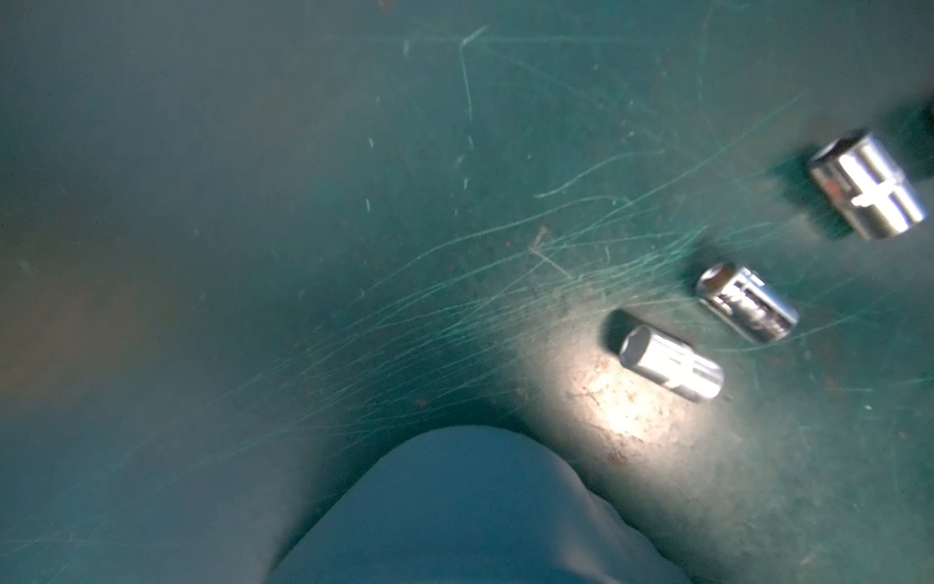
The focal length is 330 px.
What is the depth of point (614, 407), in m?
0.100
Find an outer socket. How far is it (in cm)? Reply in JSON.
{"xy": [656, 355], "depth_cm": 8.7}
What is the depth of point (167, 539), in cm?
11.4
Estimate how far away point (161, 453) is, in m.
0.107
